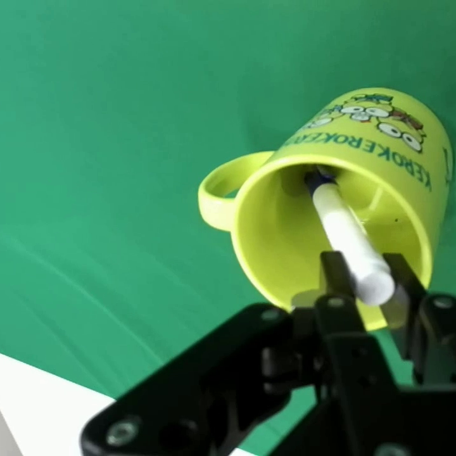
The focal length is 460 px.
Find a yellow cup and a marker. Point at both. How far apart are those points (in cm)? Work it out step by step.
Yellow cup: pixel (381, 142), depth ≈ 18.6 cm
Marker: pixel (347, 233), depth ≈ 17.7 cm
Difference in the image plane ≈ 3.9 cm
Depth difference = 18.6 - 17.7 = 0.9 cm
Total distance = √(difference in the image plane² + depth difference²) = √(3.9² + 0.9²) = 4.0 cm
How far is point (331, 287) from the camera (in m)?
0.14
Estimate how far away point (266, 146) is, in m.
0.29
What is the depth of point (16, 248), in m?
0.46
